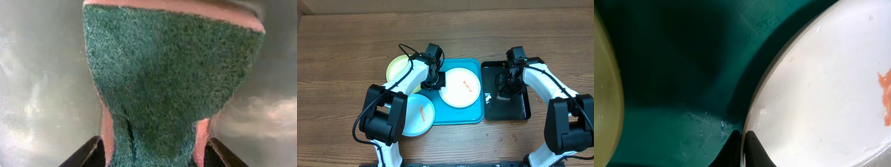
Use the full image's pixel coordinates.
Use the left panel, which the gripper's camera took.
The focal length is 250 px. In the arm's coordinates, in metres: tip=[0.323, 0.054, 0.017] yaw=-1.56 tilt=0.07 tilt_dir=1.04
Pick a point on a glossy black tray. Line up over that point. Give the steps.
Glossy black tray: pixel (1, 37)
Where the gripper would land: (152, 150)
Gap right in the image: about -0.066 m
Gap up in the image: about 0.037 m
Image right, in the arm's axes = (cos(yaw), sin(yaw)) = (cos(-1.56), sin(-1.56)) = (0.011, -1.000)
Image up, in the arm's axes = (-sin(yaw), cos(yaw)) = (1.000, 0.011)
Move = gap right * image right + gap up * image up = -0.066 * (0.011, -1.000) + 0.037 * (1.000, 0.011) = (0.036, 0.066) m
Target = tip + move = (0.323, 0.054) + (0.036, 0.066) = (0.359, 0.120) m
Distance to move = sqrt(0.036^2 + 0.066^2) = 0.075 m
Lined up already (within 0.02 m)? 0.075 >= 0.02, so no
